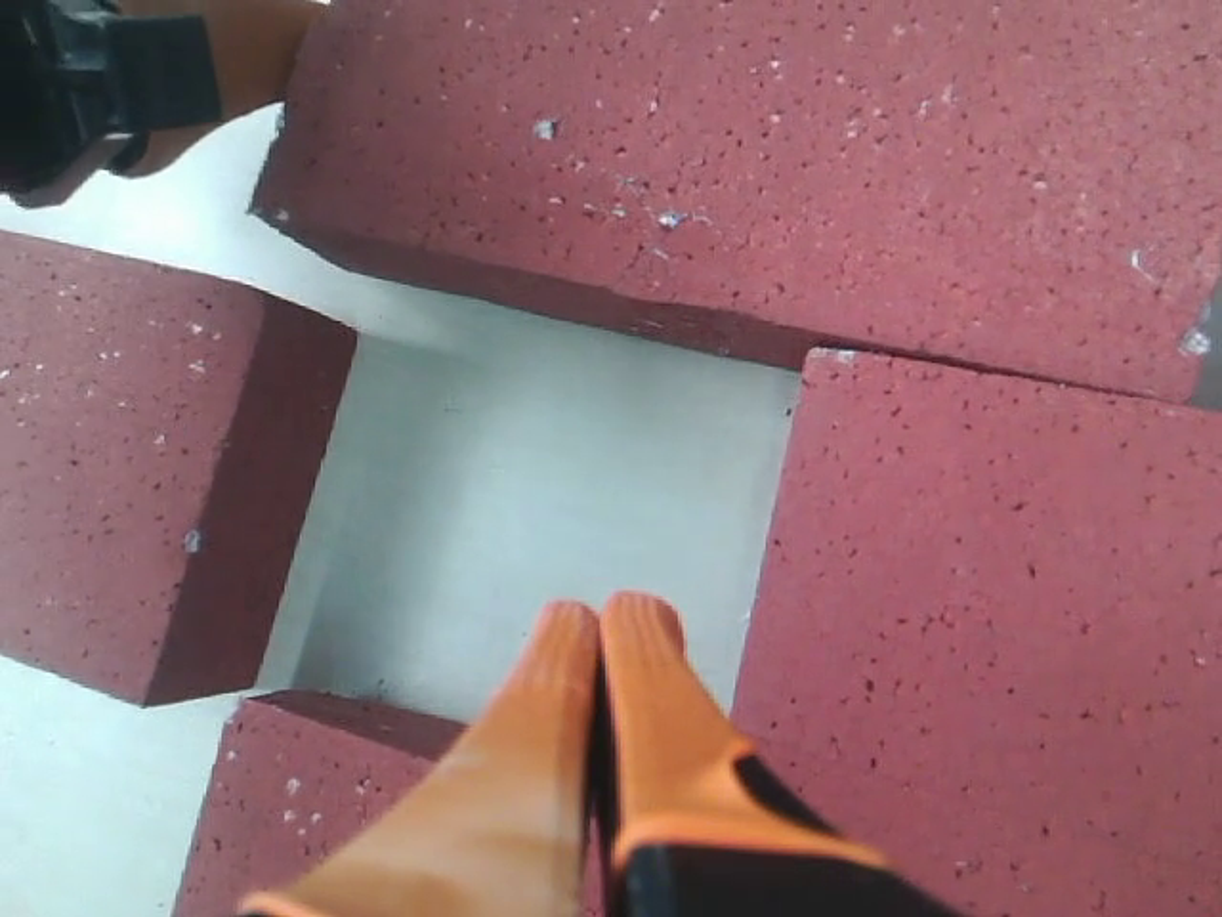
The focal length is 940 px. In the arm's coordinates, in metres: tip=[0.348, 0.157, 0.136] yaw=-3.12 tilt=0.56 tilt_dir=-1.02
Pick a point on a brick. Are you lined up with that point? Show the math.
Brick: pixel (172, 396)
Going straight down, the gripper lands at: (735, 610)
Error right in the picture ≈ -0.162 m
Error up in the picture ≈ 0.055 m
Picture right, in the arm's axes = (cos(yaw), sin(yaw)) = (cos(-3.12), sin(-3.12)) = (-1.000, -0.022)
Picture up, in the arm's axes = (-sin(yaw), cos(yaw)) = (0.022, -1.000)
Move = error right × picture right + error up × picture up = -0.162 × (-1.000, -0.022) + 0.055 × (0.022, -1.000) = (0.163, -0.051) m
New position = tip + move = (0.348, 0.157) + (0.163, -0.051) = (0.511, 0.106) m
Length of the move = √(0.163² + (-0.051)²) = 0.171 m
Lined up (within 0.02 m)? 0.171 ≥ 0.02, so no
